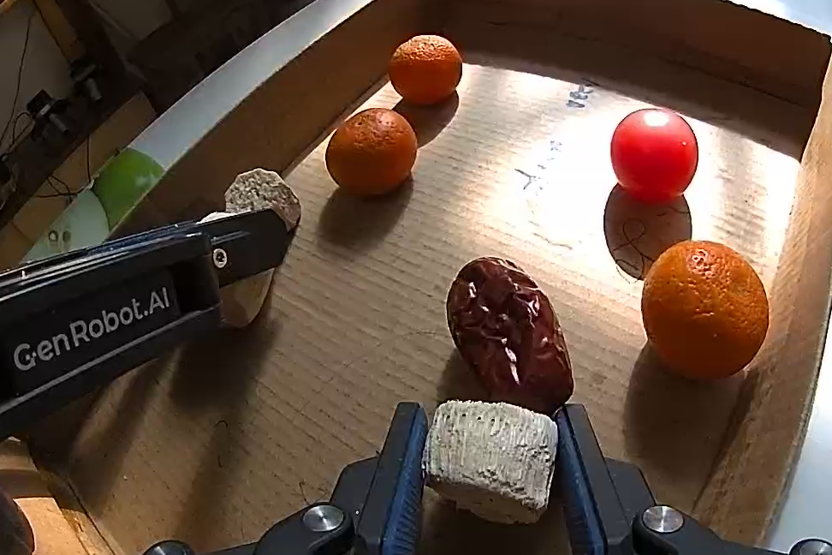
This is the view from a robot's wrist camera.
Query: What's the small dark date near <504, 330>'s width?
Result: In reality, the small dark date near <504, 330> is 0.9 inches wide.
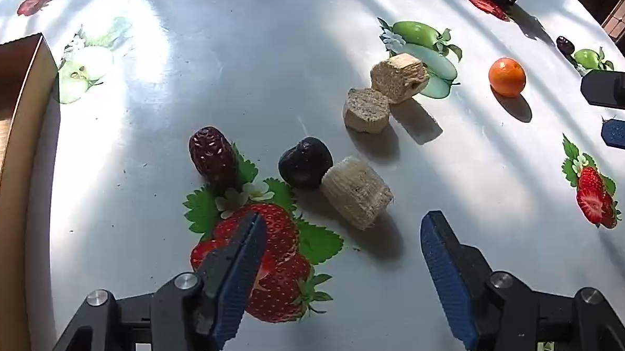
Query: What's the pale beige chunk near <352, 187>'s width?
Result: In reality, the pale beige chunk near <352, 187> is 1.2 inches wide.
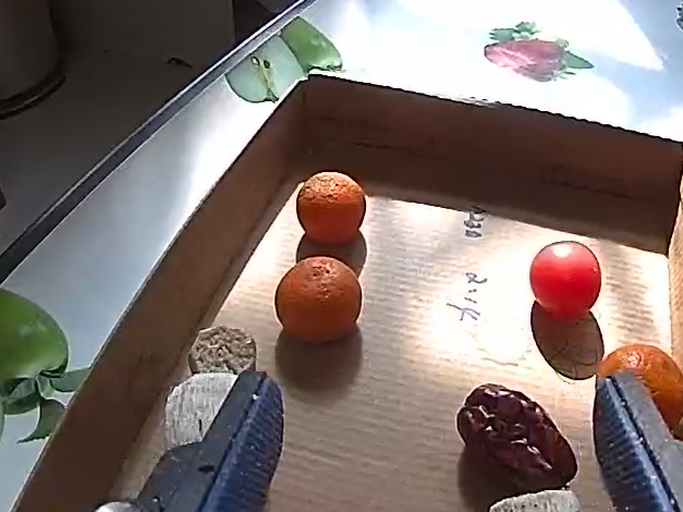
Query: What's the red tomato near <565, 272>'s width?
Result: In reality, the red tomato near <565, 272> is 1.1 inches wide.
